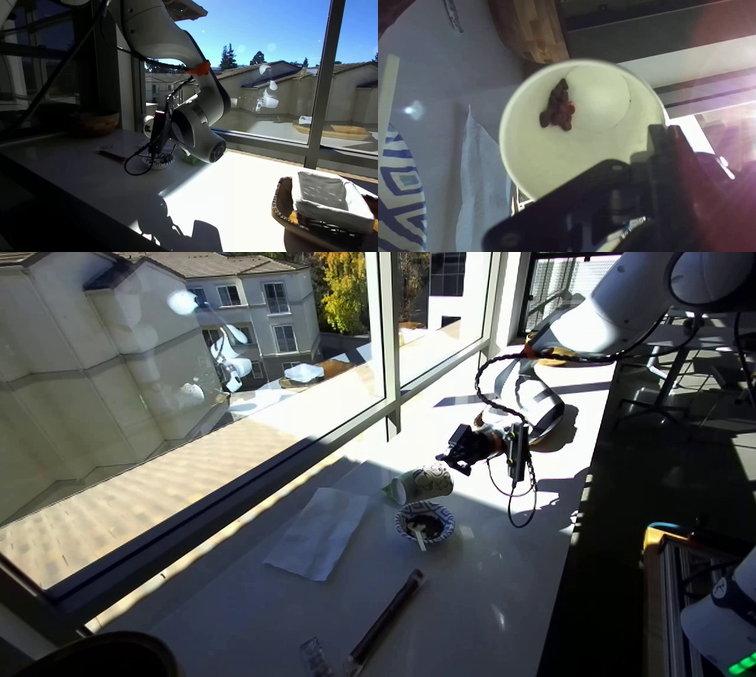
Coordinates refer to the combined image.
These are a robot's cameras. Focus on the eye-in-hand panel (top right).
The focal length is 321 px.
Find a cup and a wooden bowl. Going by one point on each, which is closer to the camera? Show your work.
Cup: at (583, 149), depth ≈ 23.0 cm
Wooden bowl: at (527, 9), depth ≈ 65.5 cm
Depths: 23.0 < 65.5
Answer: cup
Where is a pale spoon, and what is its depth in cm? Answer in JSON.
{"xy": [378, 123], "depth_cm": 22.2}
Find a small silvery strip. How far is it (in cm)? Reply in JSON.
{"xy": [450, 6], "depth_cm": 48.1}
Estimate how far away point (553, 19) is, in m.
0.662
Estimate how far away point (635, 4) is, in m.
1.118
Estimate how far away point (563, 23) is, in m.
0.830
